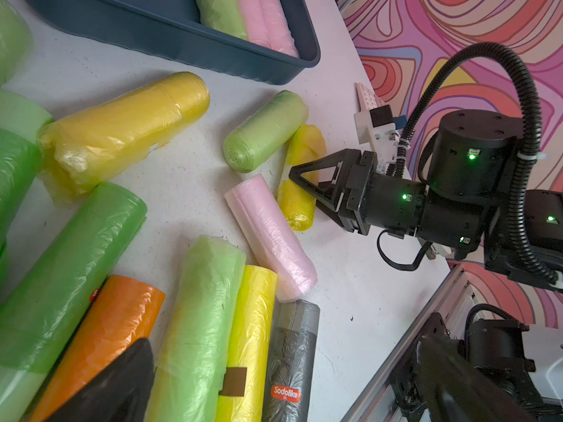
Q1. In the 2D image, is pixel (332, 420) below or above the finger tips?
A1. below

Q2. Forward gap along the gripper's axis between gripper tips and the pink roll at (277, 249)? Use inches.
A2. around 6.7 inches

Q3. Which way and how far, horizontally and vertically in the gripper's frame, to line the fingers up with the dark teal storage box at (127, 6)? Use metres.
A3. left 0.131 metres, then up 0.123 metres

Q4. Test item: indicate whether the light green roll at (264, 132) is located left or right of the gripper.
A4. left

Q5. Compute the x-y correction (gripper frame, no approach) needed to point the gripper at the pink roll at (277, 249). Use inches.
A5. left 0.2 inches, then down 3.2 inches

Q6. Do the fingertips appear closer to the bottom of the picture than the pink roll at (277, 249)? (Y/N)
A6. Y

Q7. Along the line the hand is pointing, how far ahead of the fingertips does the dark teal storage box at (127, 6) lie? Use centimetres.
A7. around 20.9 centimetres

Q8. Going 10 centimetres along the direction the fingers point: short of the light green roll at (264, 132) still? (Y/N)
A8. Y

